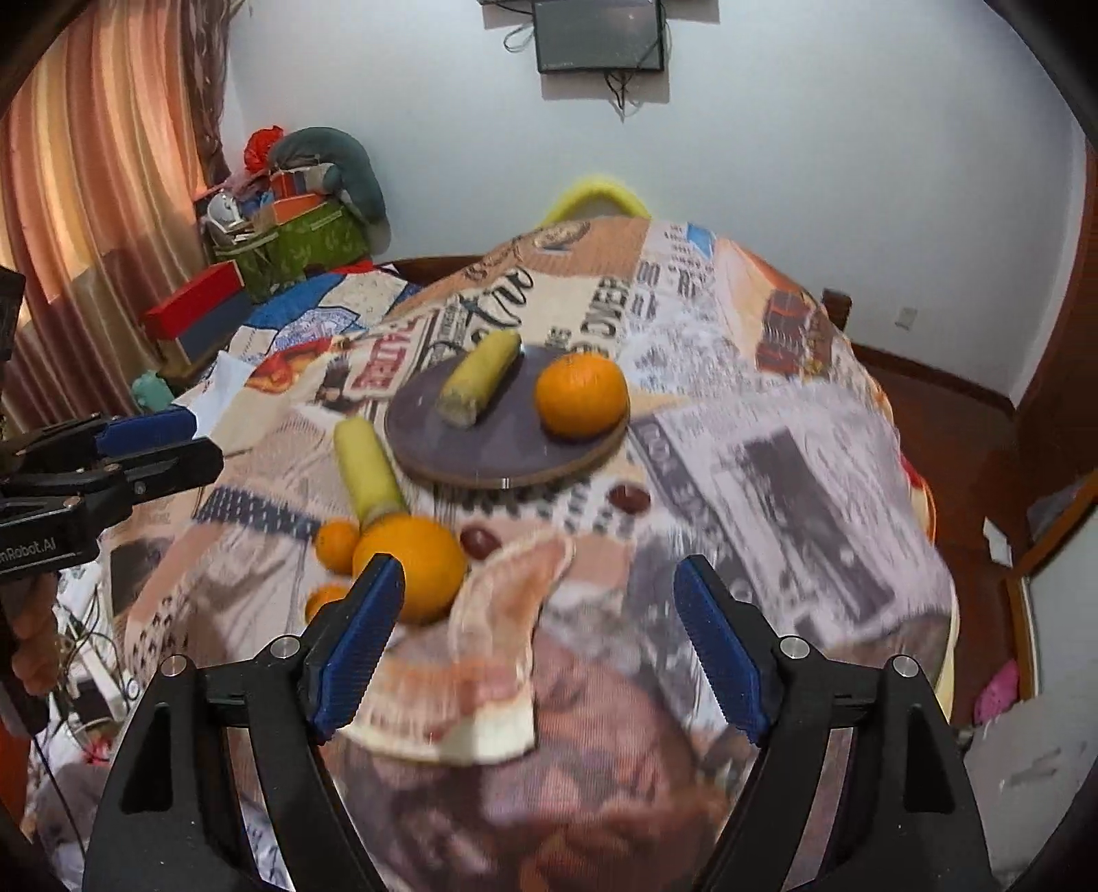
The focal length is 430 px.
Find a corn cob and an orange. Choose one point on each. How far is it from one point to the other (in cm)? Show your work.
Corn cob: pixel (479, 388), depth ≈ 33.5 cm
Orange: pixel (582, 395), depth ≈ 28.8 cm
Gap across the image ≈ 7.8 cm
Depth gap = 33.5 - 28.8 = 4.7 cm
Straight-line distance = sqrt(gap across the image^2 + depth gap^2) = sqrt(7.8^2 + 4.7^2) = 9.1 cm
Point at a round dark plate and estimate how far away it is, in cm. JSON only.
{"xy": [508, 440], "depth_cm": 32.6}
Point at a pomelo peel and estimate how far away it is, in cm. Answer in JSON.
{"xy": [495, 659], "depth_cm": 18.6}
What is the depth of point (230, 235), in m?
1.228
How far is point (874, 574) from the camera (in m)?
0.224
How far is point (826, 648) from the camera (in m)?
0.197
